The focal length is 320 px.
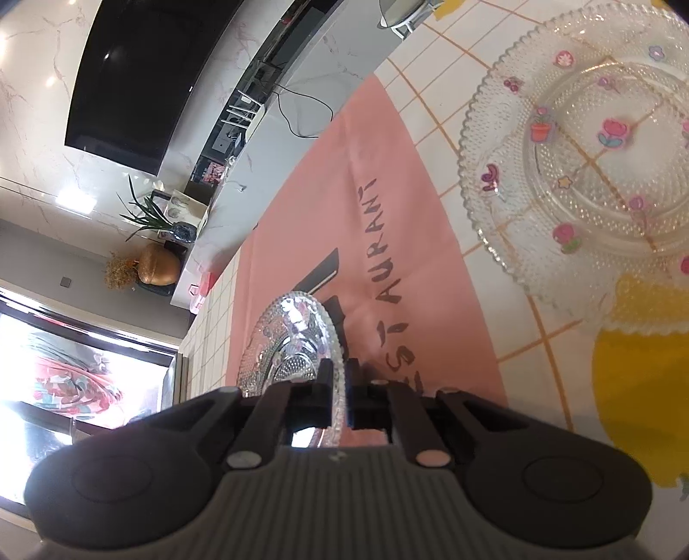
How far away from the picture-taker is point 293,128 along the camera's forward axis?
4.456 feet

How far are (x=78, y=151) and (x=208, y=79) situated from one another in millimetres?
1006

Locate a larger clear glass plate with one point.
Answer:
(508,172)

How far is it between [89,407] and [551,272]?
10.699 ft

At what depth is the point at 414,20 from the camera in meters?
0.775

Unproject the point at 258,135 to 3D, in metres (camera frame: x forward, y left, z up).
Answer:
(1.365, 0.380, 0.728)

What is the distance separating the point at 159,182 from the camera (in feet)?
5.675

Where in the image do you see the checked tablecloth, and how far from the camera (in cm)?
(439,56), 18.2 cm

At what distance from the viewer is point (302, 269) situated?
0.837 ft

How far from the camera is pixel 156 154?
1.479 m

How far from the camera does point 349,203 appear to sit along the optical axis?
22.4 centimetres

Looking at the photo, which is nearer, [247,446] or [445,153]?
[247,446]

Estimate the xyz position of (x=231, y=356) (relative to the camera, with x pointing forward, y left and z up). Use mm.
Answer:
(349, 123, -75)

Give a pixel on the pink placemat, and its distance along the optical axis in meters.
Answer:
(388,207), 0.186 meters

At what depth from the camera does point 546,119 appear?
4.08 inches

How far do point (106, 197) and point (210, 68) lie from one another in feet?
3.852

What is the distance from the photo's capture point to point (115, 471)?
0.043 meters

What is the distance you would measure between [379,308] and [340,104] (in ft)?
4.562

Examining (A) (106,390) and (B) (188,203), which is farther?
(A) (106,390)

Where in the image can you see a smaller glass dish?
[267,343]

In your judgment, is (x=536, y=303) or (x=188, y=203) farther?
(x=188, y=203)
